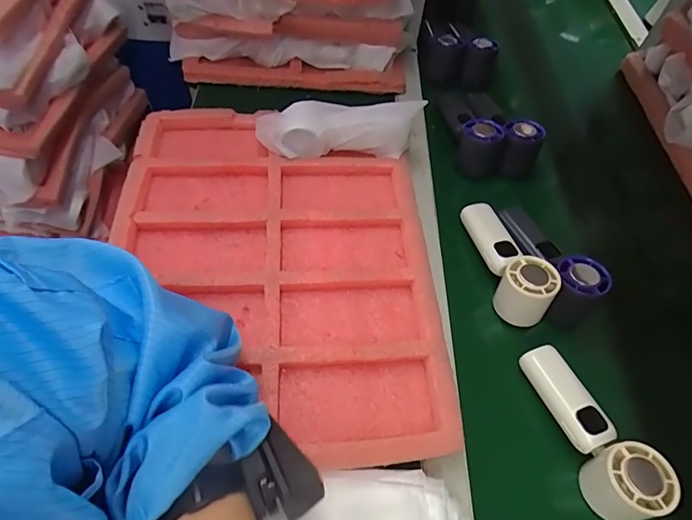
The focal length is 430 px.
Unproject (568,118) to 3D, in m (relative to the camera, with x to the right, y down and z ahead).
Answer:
(0.415, -0.264, 0.811)

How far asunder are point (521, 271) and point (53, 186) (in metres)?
0.633

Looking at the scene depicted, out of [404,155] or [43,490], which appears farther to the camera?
[404,155]

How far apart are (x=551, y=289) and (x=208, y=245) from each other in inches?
14.47

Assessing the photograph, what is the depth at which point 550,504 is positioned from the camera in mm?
438

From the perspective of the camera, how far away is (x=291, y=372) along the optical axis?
40.8 cm

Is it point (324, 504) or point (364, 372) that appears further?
point (364, 372)

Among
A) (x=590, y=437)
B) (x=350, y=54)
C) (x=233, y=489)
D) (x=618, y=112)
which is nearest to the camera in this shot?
(x=233, y=489)

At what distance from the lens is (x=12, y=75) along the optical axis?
1.633 ft

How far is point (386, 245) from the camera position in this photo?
0.497 m

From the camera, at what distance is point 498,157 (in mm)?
579

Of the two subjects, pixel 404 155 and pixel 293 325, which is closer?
pixel 293 325

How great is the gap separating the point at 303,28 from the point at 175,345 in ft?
1.820

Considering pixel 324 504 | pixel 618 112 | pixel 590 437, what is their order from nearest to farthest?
pixel 324 504
pixel 590 437
pixel 618 112

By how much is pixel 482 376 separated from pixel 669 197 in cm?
42.3

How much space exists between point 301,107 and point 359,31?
0.646 feet

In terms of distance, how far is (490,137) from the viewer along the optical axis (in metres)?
0.564

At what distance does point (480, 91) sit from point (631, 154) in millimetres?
287

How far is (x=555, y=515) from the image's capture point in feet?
1.426

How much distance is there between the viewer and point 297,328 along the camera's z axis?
43.7 centimetres

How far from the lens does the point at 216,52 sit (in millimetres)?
659

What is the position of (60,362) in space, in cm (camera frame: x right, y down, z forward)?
(-14.2, 5.1, 21.5)

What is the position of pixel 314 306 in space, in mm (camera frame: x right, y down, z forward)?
(-32, 48, 453)
